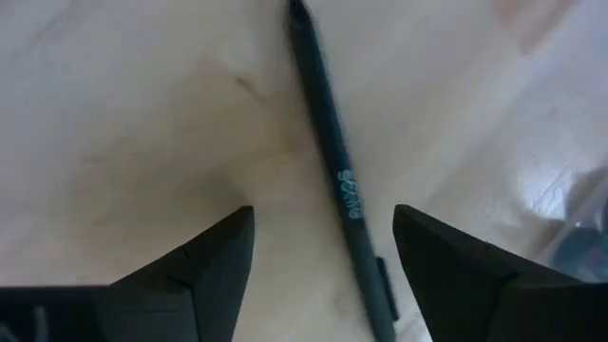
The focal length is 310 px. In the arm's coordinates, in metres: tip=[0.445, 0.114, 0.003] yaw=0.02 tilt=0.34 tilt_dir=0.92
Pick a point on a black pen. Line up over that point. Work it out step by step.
Black pen: pixel (338, 171)
Where the gripper would land: (320, 214)
Gap right in the image ≈ 0.005 m
Gap up in the image ≈ 0.018 m
Image right, in the arm's axes = (cos(yaw), sin(yaw)) = (cos(0.02), sin(0.02)) = (1.000, 0.020)
Image up, in the arm's axes = (-sin(yaw), cos(yaw)) = (-0.020, 1.000)
Move = gap right · image right + gap up · image up = 0.005 · (1.000, 0.020) + 0.018 · (-0.020, 1.000) = (0.005, 0.018) m
Goal = tip + move = (0.445, 0.114) + (0.005, 0.018) = (0.450, 0.132) m
Length of the move = √(0.005² + 0.018²) = 0.019 m
Lined up to begin with (within 0.02 m)? 0.019 < 0.02, so yes
